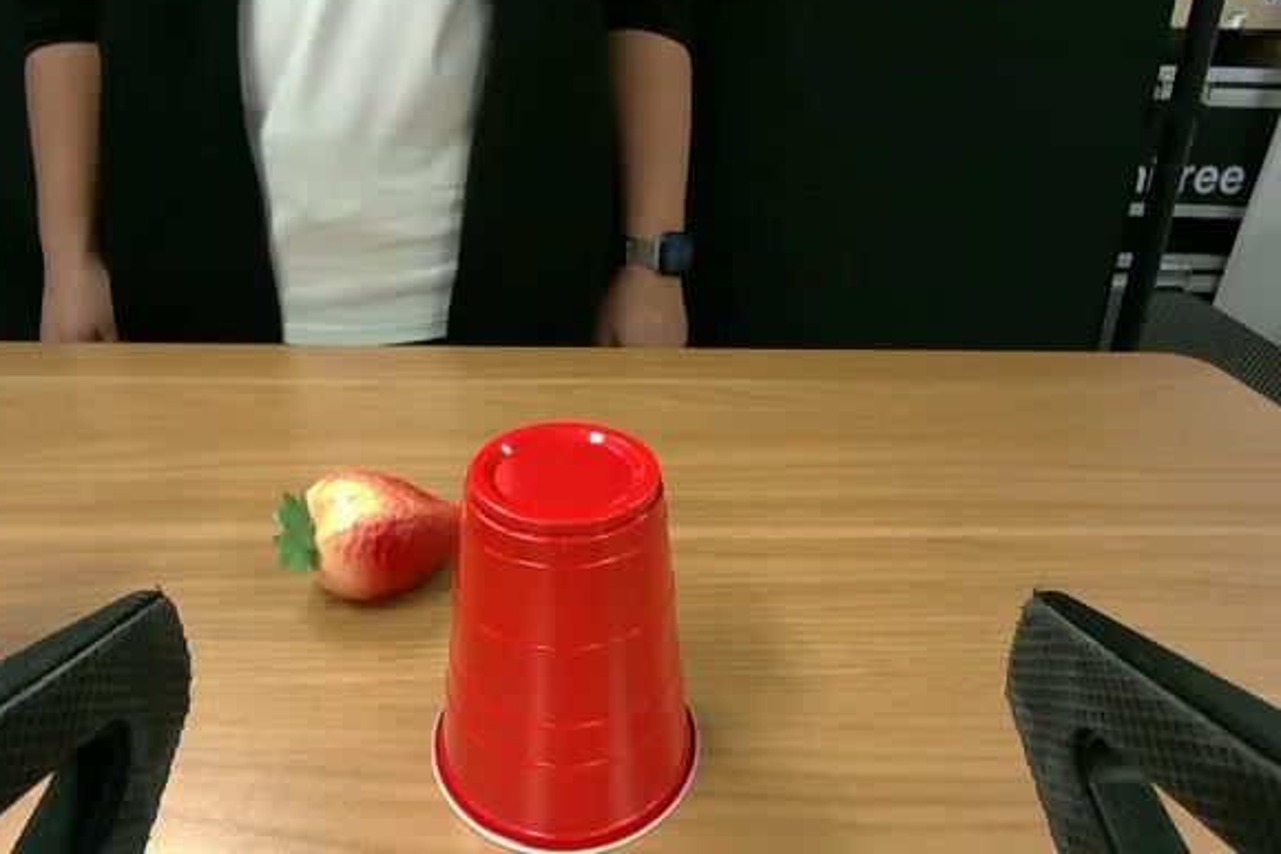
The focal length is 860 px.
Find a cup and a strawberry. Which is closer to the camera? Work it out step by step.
Cup: pixel (567, 733), depth ≈ 26.9 cm
Strawberry: pixel (375, 534), depth ≈ 36.3 cm
Comparison: 26.9 < 36.3
Closer: cup
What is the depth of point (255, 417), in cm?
54.1
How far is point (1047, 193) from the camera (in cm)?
86.6
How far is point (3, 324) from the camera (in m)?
0.814
